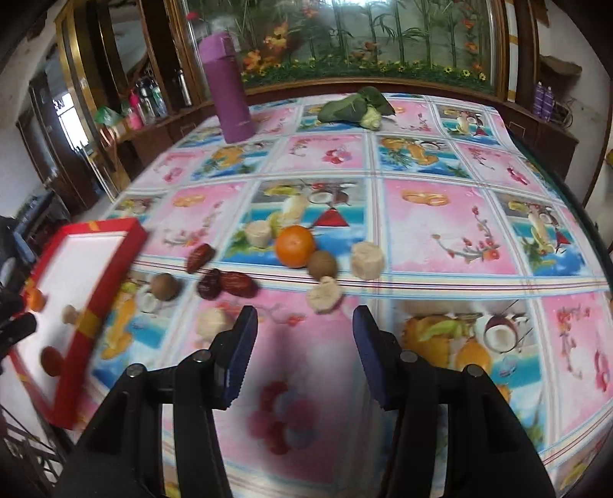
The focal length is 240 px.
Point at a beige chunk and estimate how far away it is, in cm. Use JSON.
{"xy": [367, 254], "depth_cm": 16.2}
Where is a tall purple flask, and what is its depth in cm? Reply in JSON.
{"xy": [226, 108], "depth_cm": 35.5}
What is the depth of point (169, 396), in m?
0.06
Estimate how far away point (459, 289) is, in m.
0.15
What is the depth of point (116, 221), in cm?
23.7
